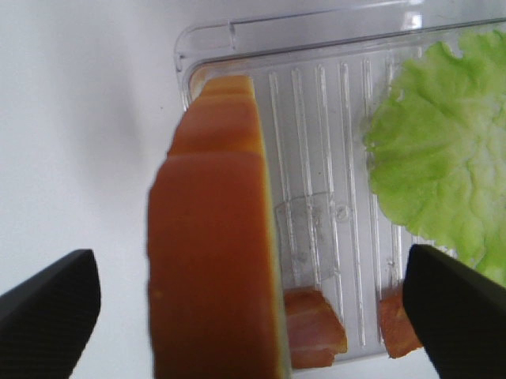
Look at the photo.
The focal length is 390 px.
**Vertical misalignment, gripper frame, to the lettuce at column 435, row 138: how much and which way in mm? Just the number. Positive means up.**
24

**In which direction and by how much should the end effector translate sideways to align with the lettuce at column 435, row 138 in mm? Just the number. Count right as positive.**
84

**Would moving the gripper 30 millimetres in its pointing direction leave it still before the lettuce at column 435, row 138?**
Yes

